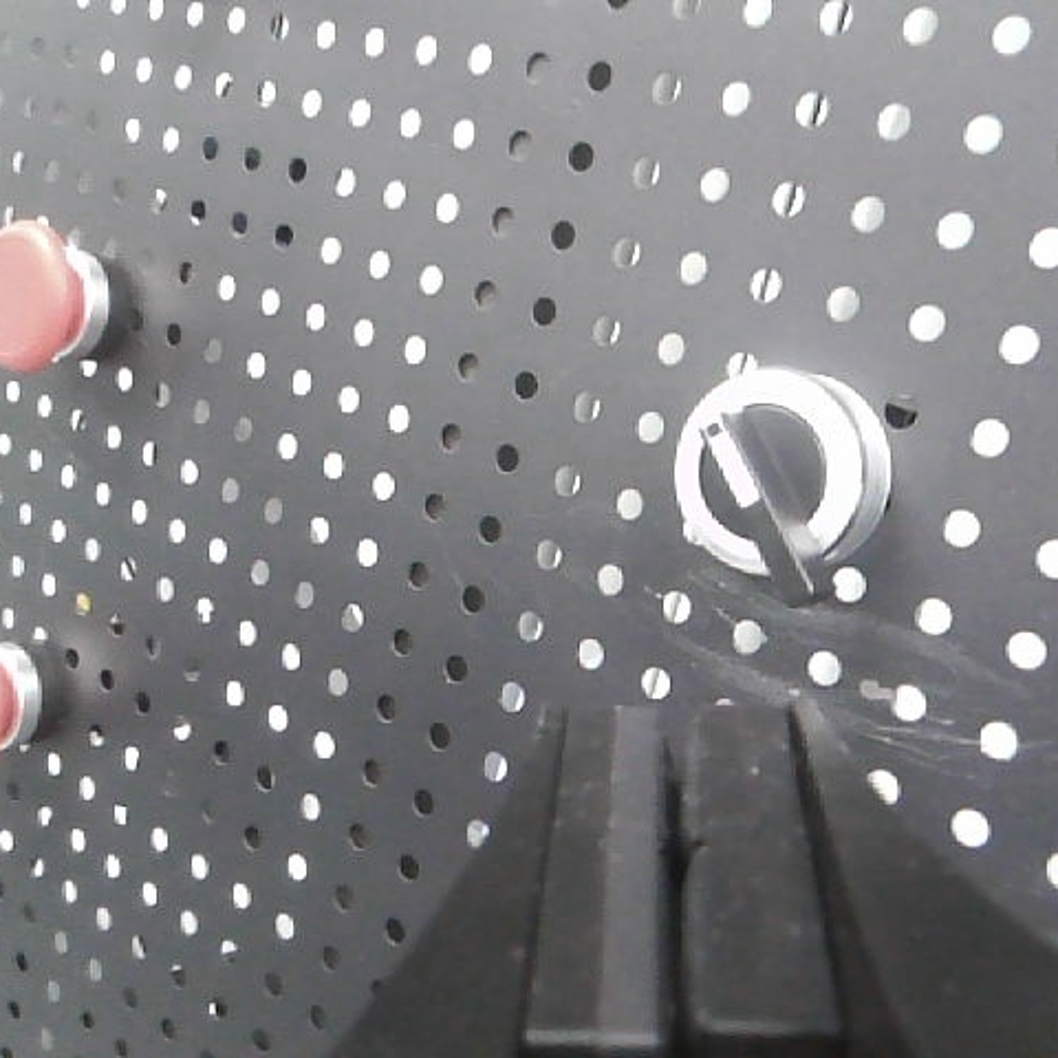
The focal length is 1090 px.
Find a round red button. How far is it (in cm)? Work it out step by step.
Pixel: (27, 287)
Edges: (28, 221), (28, 371)
Apparent size = 371 - 221 = 150 px
Real size ≈ 3.8 cm
Distance from the camera = focal length * real size / apparent size = 1090 * 3.8 / 150 = 27.6 cm
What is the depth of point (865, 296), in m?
0.203
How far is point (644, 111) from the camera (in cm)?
22.2
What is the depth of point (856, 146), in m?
0.202
